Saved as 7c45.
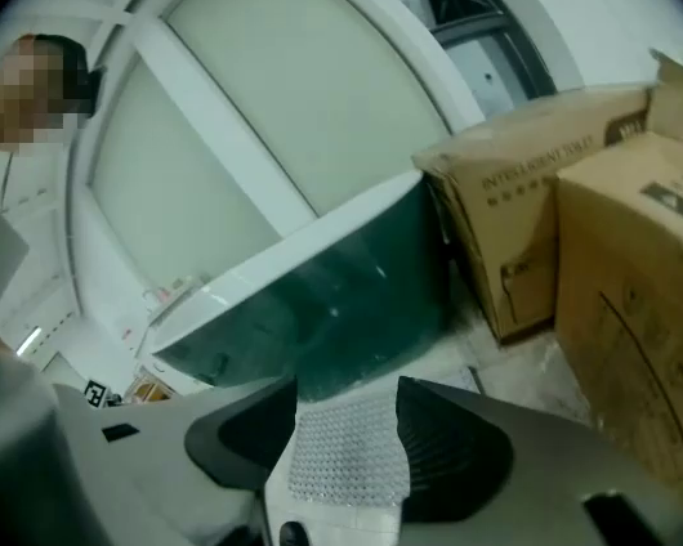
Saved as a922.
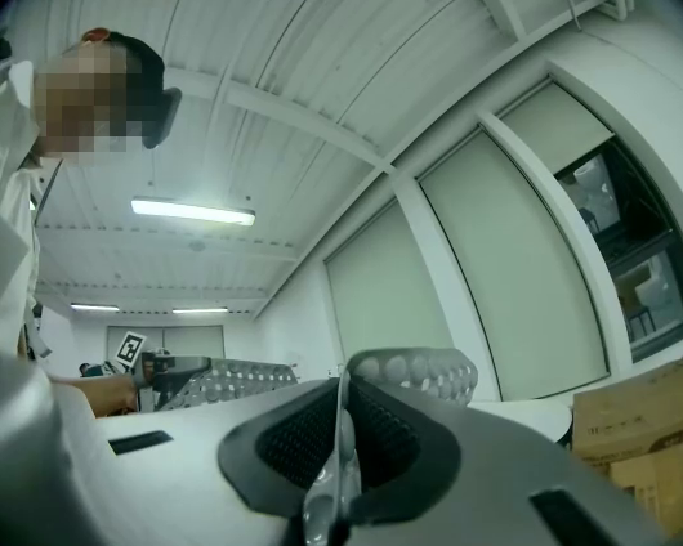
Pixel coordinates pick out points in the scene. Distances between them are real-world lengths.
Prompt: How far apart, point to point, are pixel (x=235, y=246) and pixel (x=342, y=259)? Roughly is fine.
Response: Around 158 cm.

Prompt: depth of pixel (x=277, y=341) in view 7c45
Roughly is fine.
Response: Around 46 cm.

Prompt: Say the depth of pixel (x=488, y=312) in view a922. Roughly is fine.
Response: Around 102 cm.

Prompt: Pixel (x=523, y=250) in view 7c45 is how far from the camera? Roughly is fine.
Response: Around 28 cm.

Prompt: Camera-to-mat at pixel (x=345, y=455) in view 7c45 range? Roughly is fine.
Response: Around 46 cm.

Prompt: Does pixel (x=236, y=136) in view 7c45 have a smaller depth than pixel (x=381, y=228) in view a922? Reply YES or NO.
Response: YES.

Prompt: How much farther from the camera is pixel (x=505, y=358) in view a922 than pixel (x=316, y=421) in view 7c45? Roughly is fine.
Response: 27 cm.

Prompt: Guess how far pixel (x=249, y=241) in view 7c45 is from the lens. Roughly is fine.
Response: Around 123 cm.

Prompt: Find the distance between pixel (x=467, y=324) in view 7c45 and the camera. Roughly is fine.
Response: Around 57 cm.

